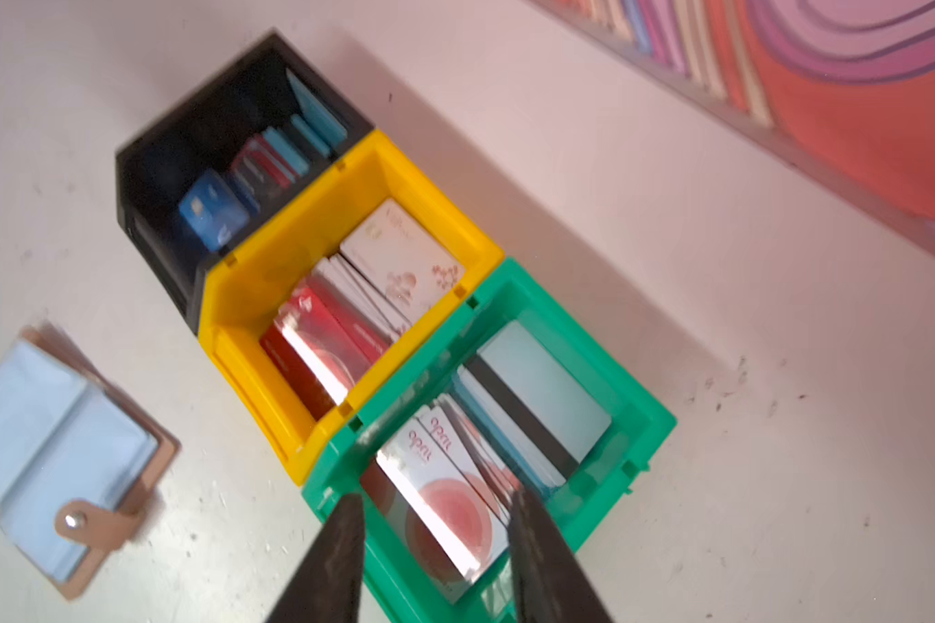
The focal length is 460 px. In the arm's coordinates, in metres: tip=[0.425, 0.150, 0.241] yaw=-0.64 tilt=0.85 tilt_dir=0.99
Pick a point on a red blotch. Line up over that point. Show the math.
Red blotch: pixel (440, 506)
Spot straight below the gripper: (457, 475)
Offset right in the image ≈ -0.011 m
Offset up in the image ≈ -0.017 m
Image right, in the arm's axes = (cos(yaw), sin(yaw)) = (cos(-0.64), sin(-0.64)) = (0.802, -0.597)
Image up, in the arm's axes = (-sin(yaw), cos(yaw)) = (0.597, 0.802)
Move = offset right × image right + offset up × image up = -0.011 × (0.802, -0.597) + (-0.017) × (0.597, 0.802) = (-0.019, -0.007) m
Goal = tip + move = (0.425, 0.150) + (-0.019, -0.007) = (0.406, 0.143) m
Length of the move = √((-0.019)² + (-0.007)²) = 0.02025 m
Lined up before the move (within 0.02 m)? 0.02025 ≥ 0.02, so no
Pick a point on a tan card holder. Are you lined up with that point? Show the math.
Tan card holder: pixel (47, 456)
Spot straight below the gripper: (457, 475)
Offset right in the image ≈ -0.289 m
Offset up in the image ≈ 0.013 m
Image right, in the arm's axes = (cos(yaw), sin(yaw)) = (cos(-0.64), sin(-0.64)) = (0.802, -0.597)
Image up, in the arm's axes = (-sin(yaw), cos(yaw)) = (0.597, 0.802)
Move = offset right × image right + offset up × image up = -0.289 × (0.802, -0.597) + 0.013 × (0.597, 0.802) = (-0.224, 0.183) m
Goal = tip + move = (0.425, 0.150) + (-0.224, 0.183) = (0.201, 0.333) m
Length of the move = √((-0.224)² + 0.183²) = 0.289 m
Lined up (within 0.02 m)? 0.289 ≥ 0.02, so no
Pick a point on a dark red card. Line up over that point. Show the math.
Dark red card: pixel (315, 343)
Spot straight below the gripper: (457, 475)
Offset right in the image ≈ -0.100 m
Offset up in the image ≈ 0.080 m
Image right, in the arm's axes = (cos(yaw), sin(yaw)) = (cos(-0.64), sin(-0.64)) = (0.802, -0.597)
Image up, in the arm's axes = (-sin(yaw), cos(yaw)) = (0.597, 0.802)
Move = offset right × image right + offset up × image up = -0.100 × (0.802, -0.597) + 0.080 × (0.597, 0.802) = (-0.032, 0.124) m
Goal = tip + move = (0.425, 0.150) + (-0.032, 0.124) = (0.393, 0.274) m
Length of the move = √((-0.032)² + 0.124²) = 0.128 m
Lined up before the move (within 0.02 m)? 0.128 ≥ 0.02, so no
